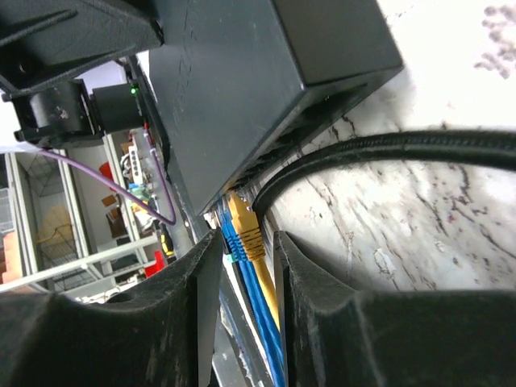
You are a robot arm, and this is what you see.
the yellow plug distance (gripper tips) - 0.8 centimeters
